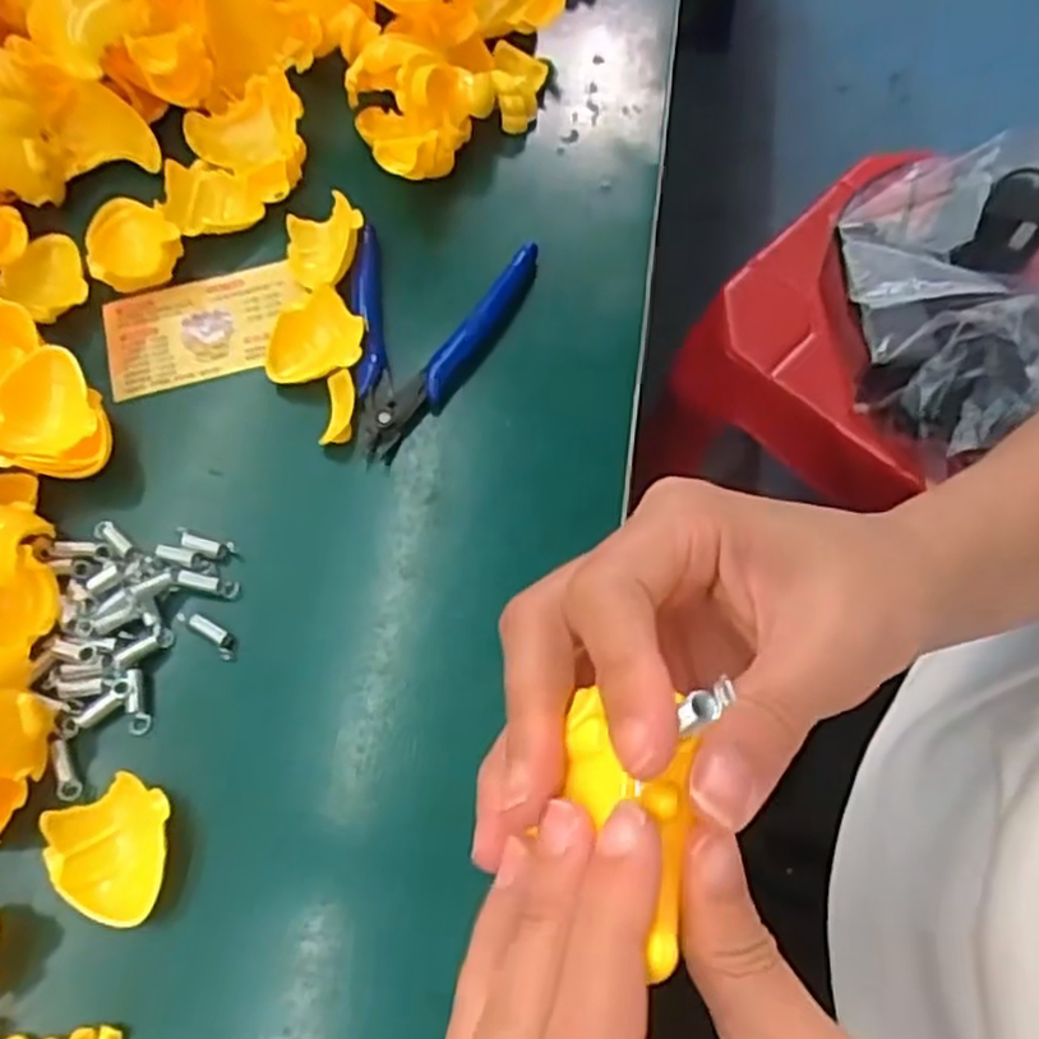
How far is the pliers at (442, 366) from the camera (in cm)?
37.4
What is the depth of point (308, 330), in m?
0.365
